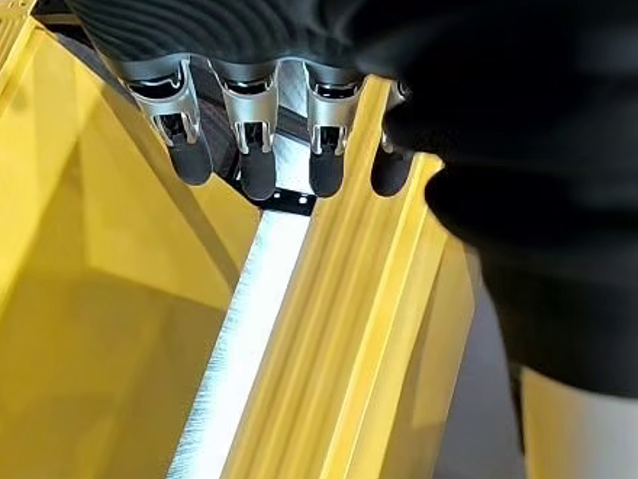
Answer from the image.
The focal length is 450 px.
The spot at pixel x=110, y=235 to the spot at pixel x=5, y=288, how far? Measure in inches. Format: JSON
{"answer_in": 5.2}
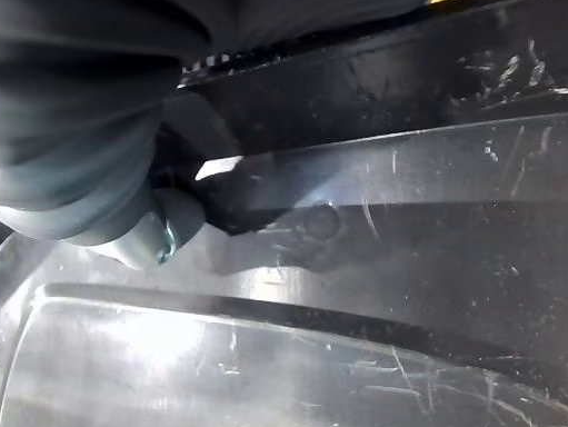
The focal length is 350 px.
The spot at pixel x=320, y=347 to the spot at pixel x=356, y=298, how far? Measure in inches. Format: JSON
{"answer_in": 0.6}
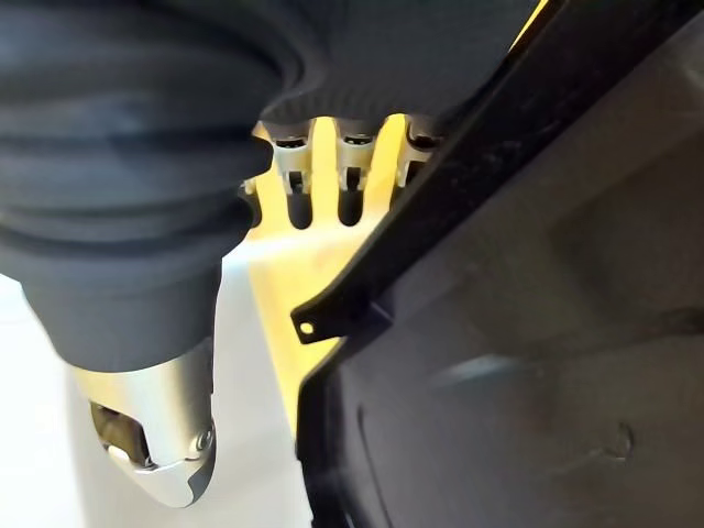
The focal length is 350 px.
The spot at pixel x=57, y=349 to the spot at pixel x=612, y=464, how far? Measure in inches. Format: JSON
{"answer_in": 5.8}
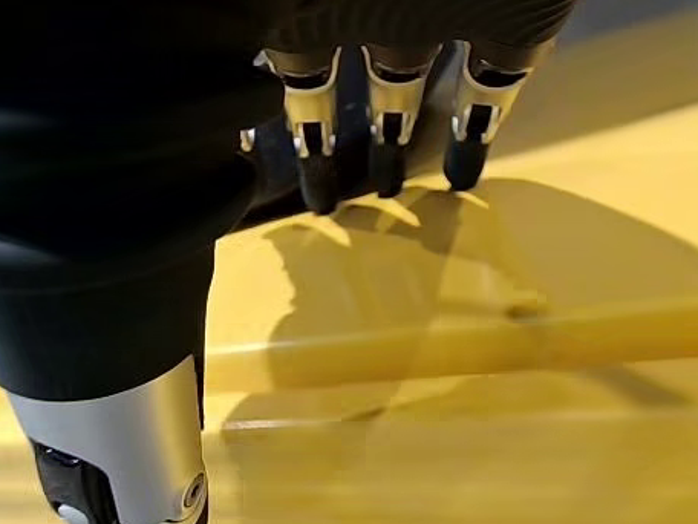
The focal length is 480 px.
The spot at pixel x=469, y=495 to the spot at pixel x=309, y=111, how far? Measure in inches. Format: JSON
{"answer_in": 4.6}
